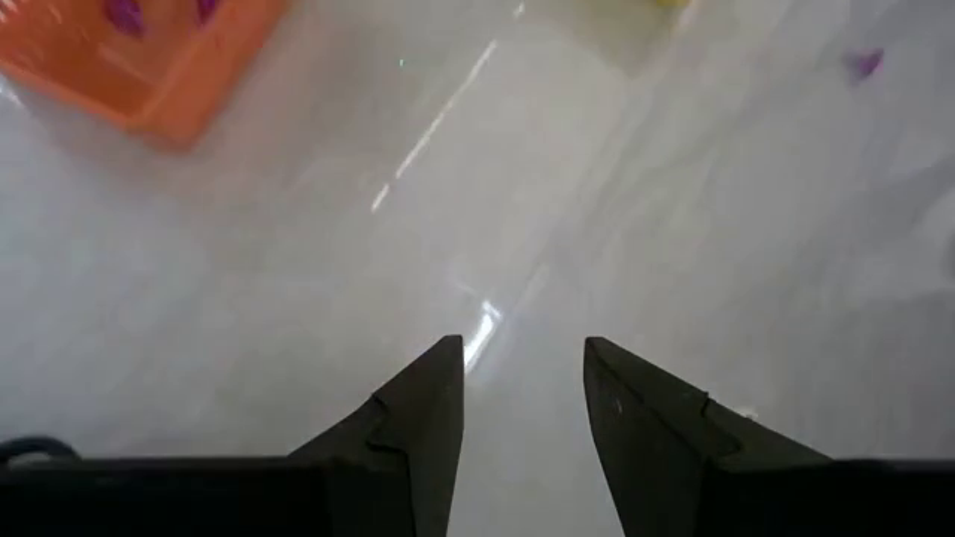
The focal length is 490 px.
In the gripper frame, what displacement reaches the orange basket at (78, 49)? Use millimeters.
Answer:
200 millimeters left, then 78 millimeters up, then 149 millimeters forward
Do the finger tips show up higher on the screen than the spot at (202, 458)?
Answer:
yes
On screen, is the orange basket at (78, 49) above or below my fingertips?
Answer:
above
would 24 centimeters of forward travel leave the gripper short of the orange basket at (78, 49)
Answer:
no
